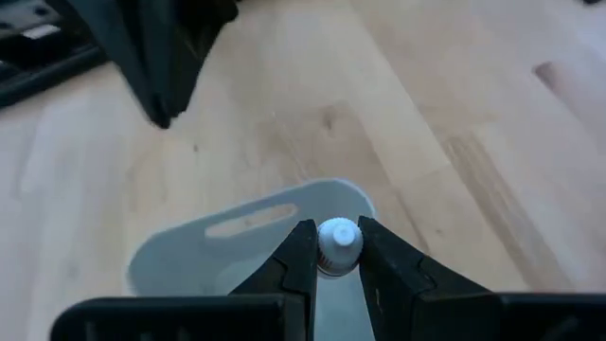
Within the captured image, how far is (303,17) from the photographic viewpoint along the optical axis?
321 mm

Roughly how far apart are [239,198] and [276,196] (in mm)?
98

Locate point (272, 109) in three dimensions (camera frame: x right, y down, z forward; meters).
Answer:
(-0.031, -0.059, 0.283)

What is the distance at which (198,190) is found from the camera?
0.878 feet

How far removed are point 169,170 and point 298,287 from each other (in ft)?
0.844

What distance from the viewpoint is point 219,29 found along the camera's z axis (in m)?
0.148

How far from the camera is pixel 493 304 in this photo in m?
0.038

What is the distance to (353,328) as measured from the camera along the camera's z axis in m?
0.194

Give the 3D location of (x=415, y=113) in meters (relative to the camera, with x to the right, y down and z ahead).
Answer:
(0.088, -0.048, 0.245)

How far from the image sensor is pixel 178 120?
0.308 metres

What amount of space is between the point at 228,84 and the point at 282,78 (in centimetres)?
5.8

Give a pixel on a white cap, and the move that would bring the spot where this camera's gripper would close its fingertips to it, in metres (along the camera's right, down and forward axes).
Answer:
(338, 239), offset (-0.001, 0.000, -0.022)

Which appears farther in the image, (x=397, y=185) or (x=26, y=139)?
(x=26, y=139)

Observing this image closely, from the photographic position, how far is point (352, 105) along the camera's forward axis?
26.2 cm

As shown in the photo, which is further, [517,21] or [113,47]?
[517,21]

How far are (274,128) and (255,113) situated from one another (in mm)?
27

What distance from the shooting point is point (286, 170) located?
0.254 m

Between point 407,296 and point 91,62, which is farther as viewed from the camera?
point 91,62

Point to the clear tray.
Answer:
[218,251]
